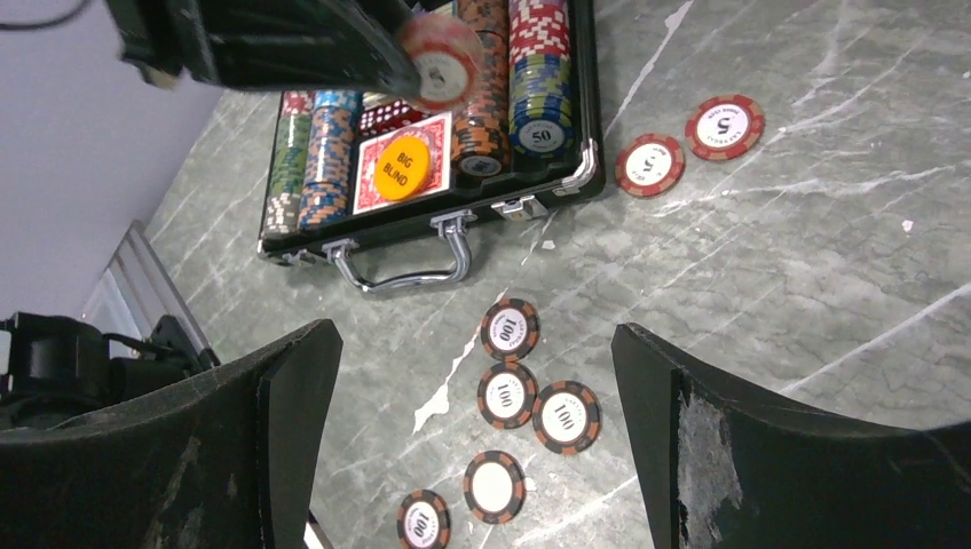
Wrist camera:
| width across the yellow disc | 4.9 centimetres |
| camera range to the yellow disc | 35.0 centimetres |
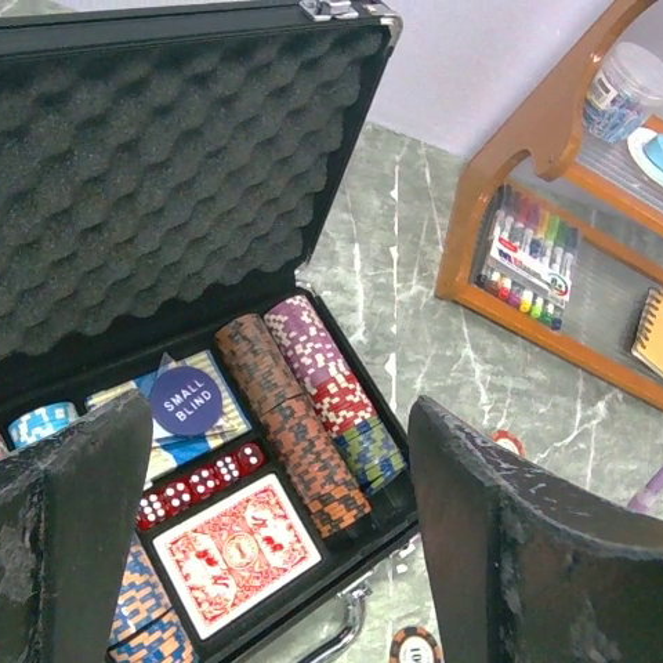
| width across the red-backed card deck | 6.5 centimetres |
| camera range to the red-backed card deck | 37.3 centimetres |
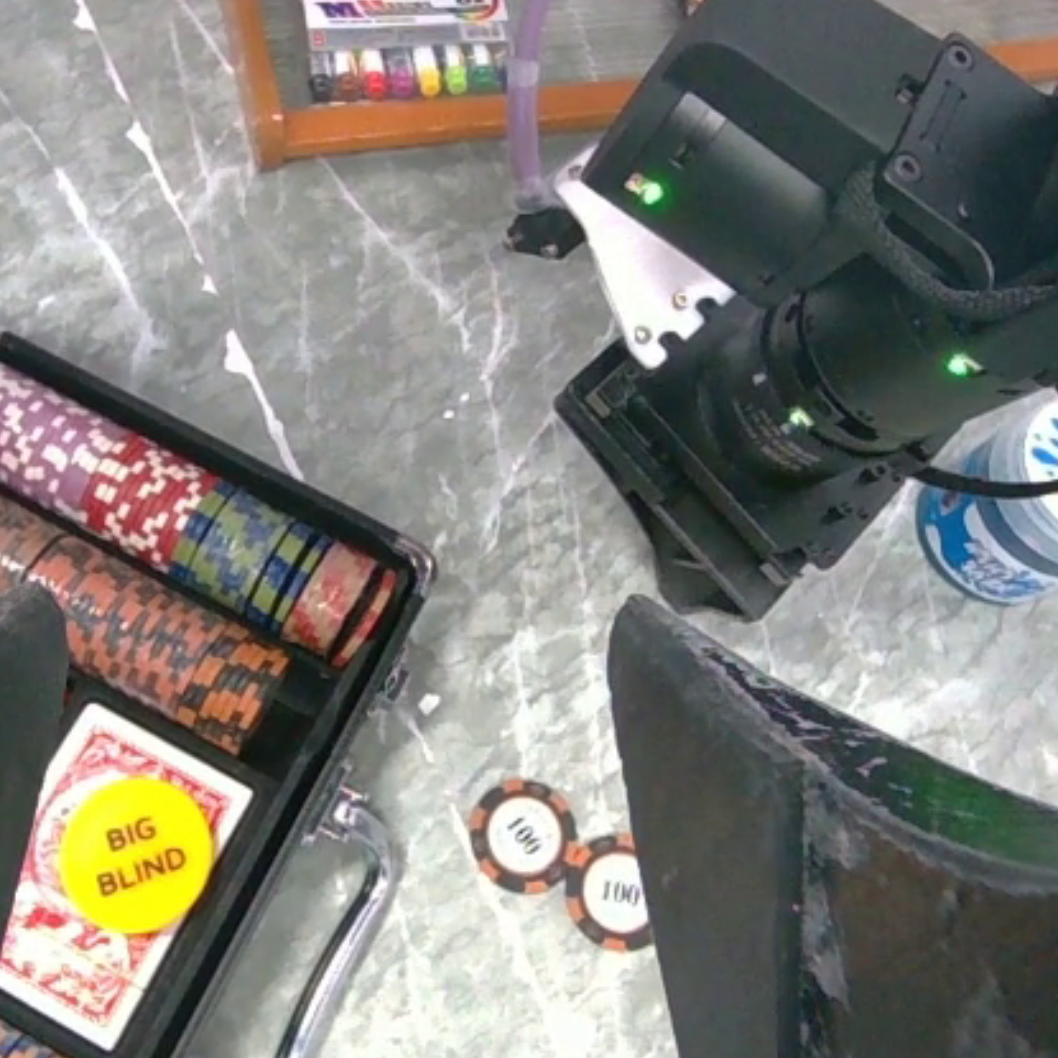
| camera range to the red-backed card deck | 34.8 centimetres |
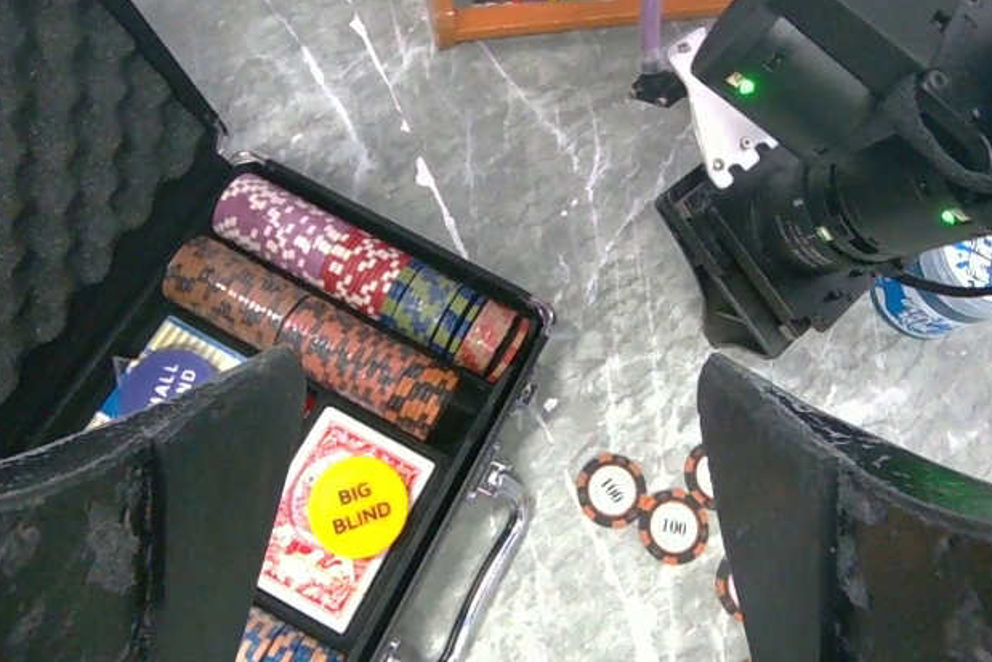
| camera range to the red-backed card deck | 33.4 centimetres |
